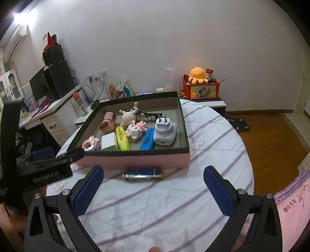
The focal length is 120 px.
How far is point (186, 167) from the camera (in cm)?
22.4
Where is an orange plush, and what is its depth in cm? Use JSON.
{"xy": [197, 74], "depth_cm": 91.8}
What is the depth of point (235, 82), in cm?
107.5
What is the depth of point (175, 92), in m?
0.362
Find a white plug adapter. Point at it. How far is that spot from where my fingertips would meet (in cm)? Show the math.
Where the fingertips would meet: at (153, 165), depth ≈ 12.9 cm
White plug adapter: at (164, 131), depth ≈ 25.0 cm
Ahead = object depth - fingertip depth = 25.0 - 12.9 = 12.1 cm
Right of the fingertips ≈ 2.4 cm
Down from the fingertips ≈ -4.0 cm
Distance = sqrt(ahead^2 + right^2 + down^2) = sqrt(12.1^2 + 2.4^2 + (-4.0)^2) = 13.0 cm
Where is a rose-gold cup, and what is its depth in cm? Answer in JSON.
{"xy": [108, 122], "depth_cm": 32.0}
